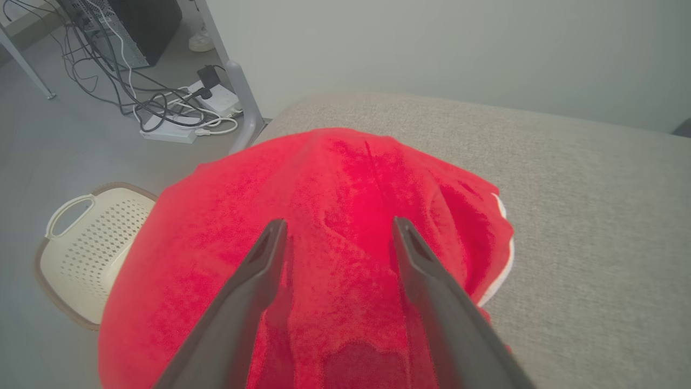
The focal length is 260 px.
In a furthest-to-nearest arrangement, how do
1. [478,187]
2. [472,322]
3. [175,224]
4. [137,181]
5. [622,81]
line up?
[137,181], [622,81], [478,187], [175,224], [472,322]

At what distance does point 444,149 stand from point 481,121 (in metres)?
0.068

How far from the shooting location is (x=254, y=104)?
0.713 metres

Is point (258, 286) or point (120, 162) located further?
point (120, 162)

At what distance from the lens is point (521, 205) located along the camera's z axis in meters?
0.208

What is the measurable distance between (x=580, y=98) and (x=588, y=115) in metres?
0.048

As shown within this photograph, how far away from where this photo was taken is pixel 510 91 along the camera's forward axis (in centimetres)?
50.5

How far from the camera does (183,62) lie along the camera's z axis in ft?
3.924

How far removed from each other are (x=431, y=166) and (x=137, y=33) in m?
1.470

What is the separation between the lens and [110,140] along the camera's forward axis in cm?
93.8

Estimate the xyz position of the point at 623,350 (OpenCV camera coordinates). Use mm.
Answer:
(164, 86, 146)

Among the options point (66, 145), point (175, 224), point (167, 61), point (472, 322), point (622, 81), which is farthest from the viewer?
point (167, 61)

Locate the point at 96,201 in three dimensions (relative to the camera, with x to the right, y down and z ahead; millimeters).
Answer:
(-551, -11, 563)

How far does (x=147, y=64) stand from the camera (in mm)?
1139

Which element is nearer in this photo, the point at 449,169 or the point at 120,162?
the point at 449,169

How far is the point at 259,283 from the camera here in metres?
0.077

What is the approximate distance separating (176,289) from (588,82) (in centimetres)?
66.0

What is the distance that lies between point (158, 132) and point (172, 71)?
467 millimetres

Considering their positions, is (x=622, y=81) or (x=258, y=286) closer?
(x=258, y=286)

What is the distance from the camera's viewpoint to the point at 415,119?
0.950ft

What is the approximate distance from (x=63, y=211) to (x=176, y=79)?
85.5 cm

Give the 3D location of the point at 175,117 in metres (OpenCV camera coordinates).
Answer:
(-0.606, -0.314, 0.920)

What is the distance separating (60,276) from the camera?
0.498 m
